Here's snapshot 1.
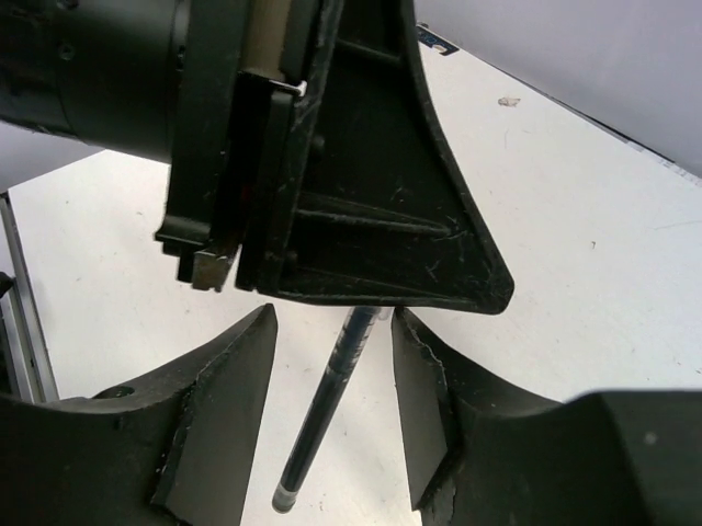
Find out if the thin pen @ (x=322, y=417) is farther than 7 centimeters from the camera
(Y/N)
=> Y
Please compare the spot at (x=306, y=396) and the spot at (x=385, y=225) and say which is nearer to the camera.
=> the spot at (x=385, y=225)
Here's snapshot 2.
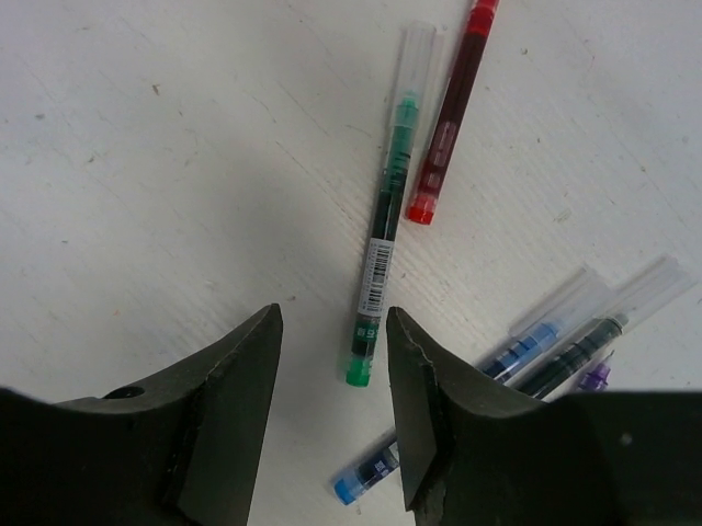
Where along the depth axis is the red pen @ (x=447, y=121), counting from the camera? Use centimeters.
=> approximately 16.6 centimeters
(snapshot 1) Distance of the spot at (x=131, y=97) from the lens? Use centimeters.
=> approximately 9.1 centimeters
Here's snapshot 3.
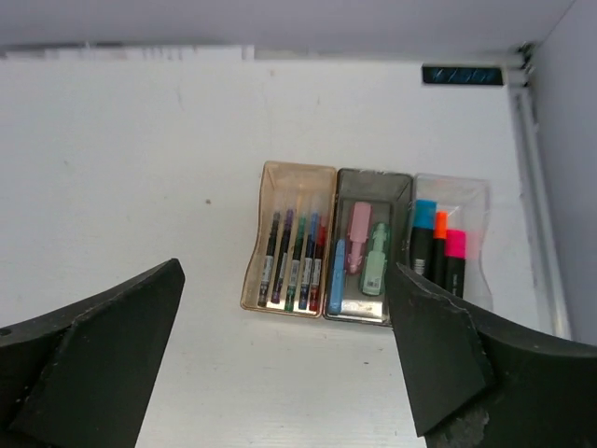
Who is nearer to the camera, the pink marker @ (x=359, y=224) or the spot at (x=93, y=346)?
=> the spot at (x=93, y=346)
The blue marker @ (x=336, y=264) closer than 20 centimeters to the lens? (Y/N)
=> N
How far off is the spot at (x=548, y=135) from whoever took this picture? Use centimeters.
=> approximately 47.8 centimeters
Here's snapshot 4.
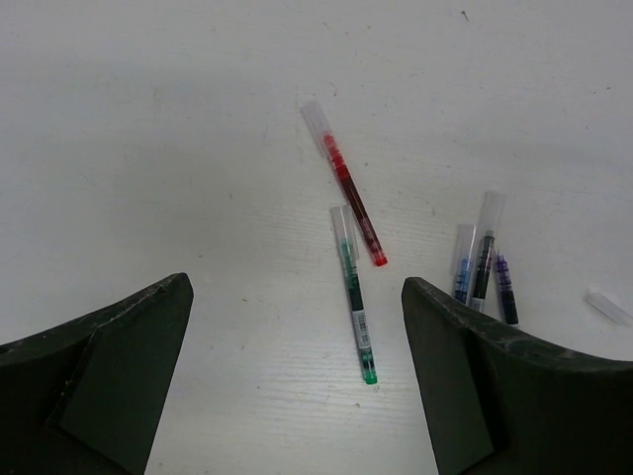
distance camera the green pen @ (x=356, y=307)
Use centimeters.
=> approximately 30.3 centimeters
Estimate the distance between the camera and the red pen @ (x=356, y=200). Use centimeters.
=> approximately 30.7 centimeters
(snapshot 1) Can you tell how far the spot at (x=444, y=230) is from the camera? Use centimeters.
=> approximately 12.2 centimeters
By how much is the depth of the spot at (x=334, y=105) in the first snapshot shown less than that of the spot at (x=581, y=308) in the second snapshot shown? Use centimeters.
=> 8.0 centimeters
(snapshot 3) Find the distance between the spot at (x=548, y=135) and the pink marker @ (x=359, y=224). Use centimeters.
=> approximately 29.1 centimeters
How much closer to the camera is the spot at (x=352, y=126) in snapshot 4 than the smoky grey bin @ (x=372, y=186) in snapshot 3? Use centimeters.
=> 9.8 centimeters
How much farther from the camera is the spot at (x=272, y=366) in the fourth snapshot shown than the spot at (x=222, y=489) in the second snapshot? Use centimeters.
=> 21.4 centimeters
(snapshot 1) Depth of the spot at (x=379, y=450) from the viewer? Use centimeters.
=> approximately 34.9 centimeters
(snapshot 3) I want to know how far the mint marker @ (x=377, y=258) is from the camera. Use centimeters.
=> approximately 41.5 centimeters
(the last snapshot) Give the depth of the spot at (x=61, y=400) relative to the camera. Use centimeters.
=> approximately 7.4 centimeters
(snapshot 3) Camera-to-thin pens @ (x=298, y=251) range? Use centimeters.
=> approximately 42.5 centimeters
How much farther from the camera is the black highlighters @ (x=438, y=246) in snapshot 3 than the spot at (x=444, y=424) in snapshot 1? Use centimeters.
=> 32.8 centimeters
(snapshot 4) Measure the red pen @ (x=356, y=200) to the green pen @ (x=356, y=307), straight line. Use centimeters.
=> approximately 8.4 centimeters
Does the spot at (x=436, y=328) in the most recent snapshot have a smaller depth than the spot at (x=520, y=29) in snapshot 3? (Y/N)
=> Y
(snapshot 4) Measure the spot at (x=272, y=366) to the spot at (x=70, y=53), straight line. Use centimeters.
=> approximately 28.6 centimeters
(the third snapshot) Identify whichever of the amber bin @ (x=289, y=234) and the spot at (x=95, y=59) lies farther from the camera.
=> the spot at (x=95, y=59)
